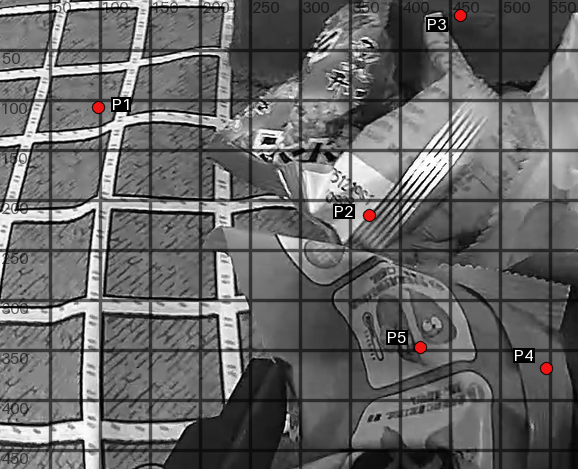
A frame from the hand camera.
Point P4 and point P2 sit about 7.1 centimetres from each other.
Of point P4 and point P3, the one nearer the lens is point P4.
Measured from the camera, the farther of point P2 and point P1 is point P1.
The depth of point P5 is 9.9 centimetres.
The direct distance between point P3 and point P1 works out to 15.3 centimetres.
